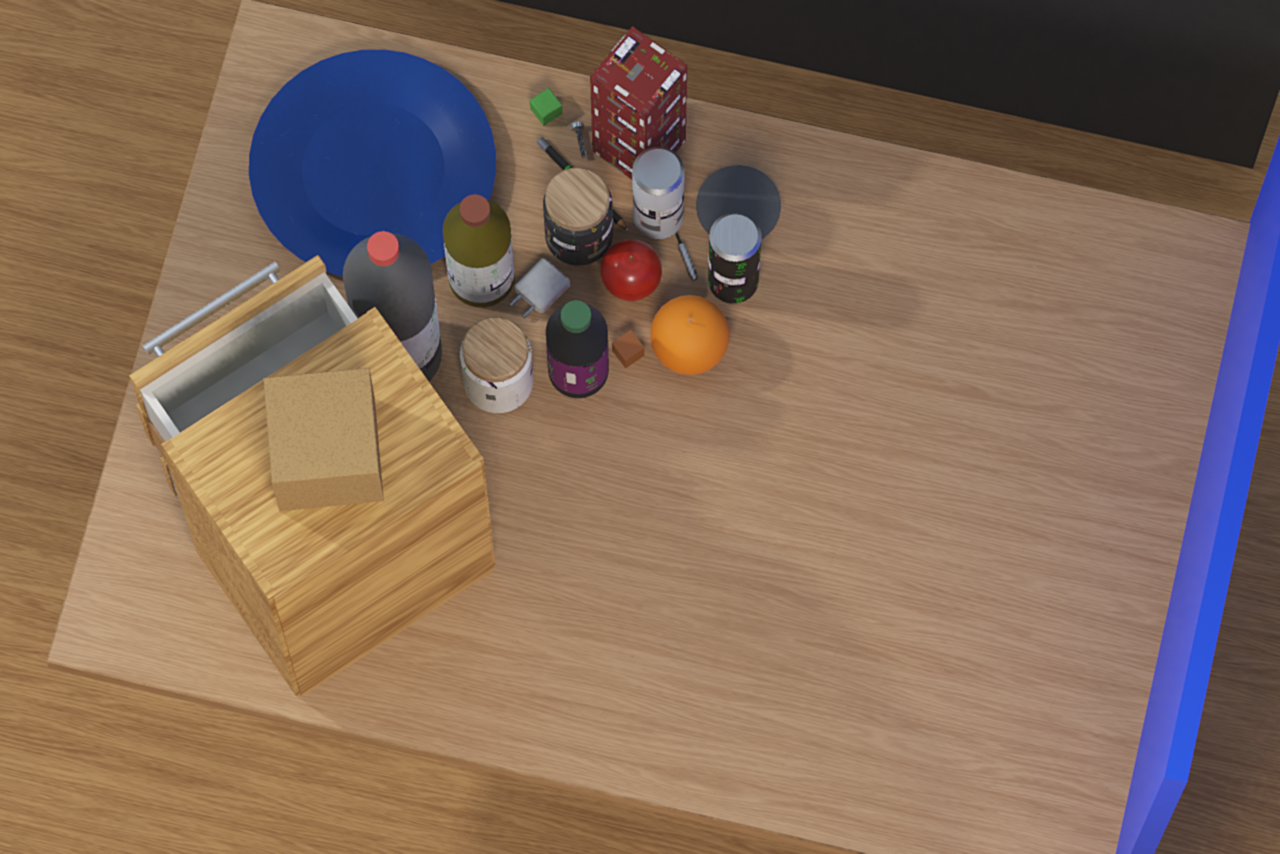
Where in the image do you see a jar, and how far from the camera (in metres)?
[578,216], 4.596 metres

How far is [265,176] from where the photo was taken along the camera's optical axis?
185.60 inches

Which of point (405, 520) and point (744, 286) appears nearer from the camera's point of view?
point (405, 520)

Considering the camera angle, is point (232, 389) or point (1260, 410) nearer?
point (1260, 410)

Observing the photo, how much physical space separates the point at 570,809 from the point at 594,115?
932 mm

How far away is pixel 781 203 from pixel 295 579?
781 mm

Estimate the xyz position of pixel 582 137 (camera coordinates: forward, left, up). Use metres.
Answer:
(4.738, 0.061, 0.305)

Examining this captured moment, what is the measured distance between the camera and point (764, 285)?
4.691m

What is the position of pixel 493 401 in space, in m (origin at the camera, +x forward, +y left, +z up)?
(4.606, 0.150, 0.026)

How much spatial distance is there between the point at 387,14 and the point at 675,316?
3.389 feet

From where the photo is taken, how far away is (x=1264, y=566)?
5266 mm

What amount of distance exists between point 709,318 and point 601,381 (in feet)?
0.433

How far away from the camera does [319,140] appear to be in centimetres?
474.0

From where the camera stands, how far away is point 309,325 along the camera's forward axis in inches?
174.19

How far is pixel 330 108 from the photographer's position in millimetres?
4749

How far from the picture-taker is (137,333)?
5.362 meters

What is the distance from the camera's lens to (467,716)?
14.905 feet

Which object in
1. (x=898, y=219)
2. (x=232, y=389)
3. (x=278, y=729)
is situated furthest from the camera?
(x=278, y=729)

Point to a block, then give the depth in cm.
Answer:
[546,106], 472.9 cm
